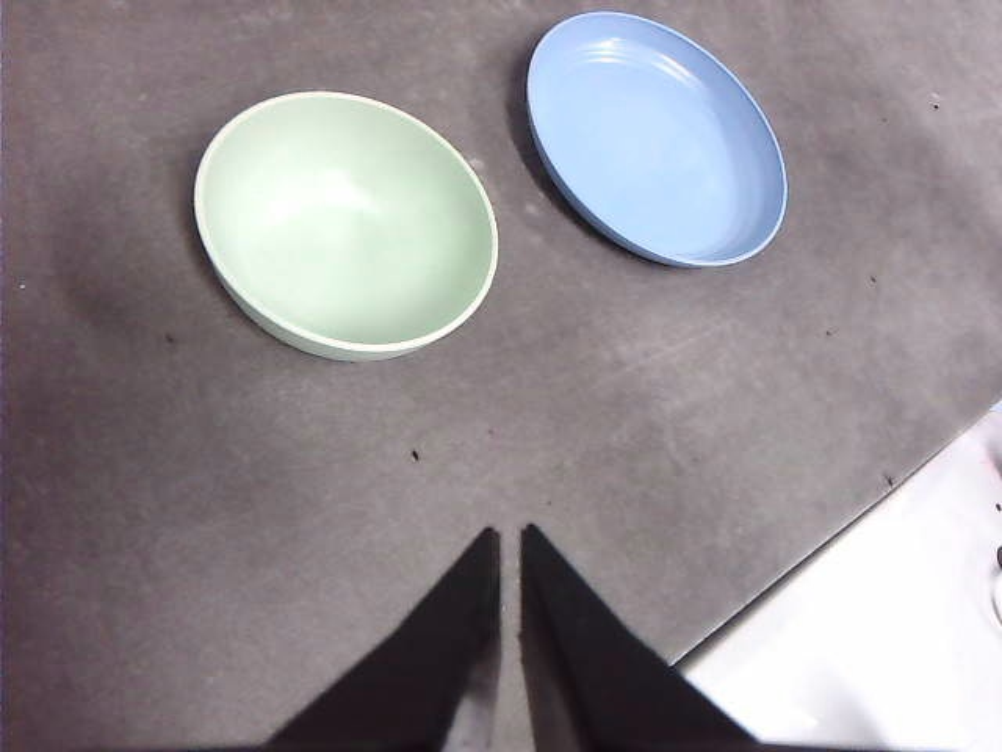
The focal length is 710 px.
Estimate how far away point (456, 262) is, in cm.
36.3
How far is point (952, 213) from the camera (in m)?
0.629
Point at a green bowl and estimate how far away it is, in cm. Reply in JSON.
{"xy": [345, 223], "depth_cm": 37.6}
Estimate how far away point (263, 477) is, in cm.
32.0
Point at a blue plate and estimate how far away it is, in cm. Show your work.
Location: (658, 138)
Edges: (545, 33), (761, 249)
Size in pixels = sqrt((761 - 545)^2 + (249 - 33)^2) = 305 px
True size: about 20.2 cm
Distance = focal length * true size / size in pixels = 710 * 20.2 / 305 = 47.0 cm
